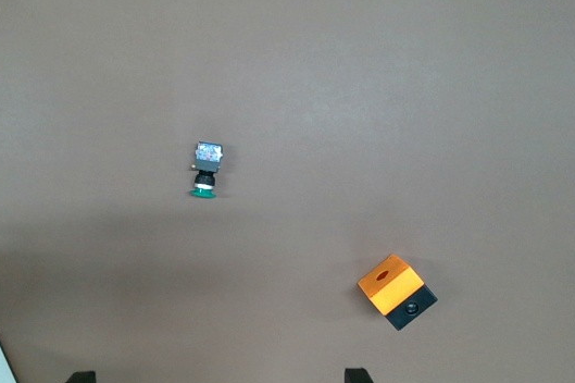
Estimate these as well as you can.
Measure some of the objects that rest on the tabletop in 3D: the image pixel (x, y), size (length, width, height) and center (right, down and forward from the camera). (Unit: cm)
- orange and black block: [394, 287], [7.4, 7.1, 7.6], [15.4, 14.1, 62.3] cm

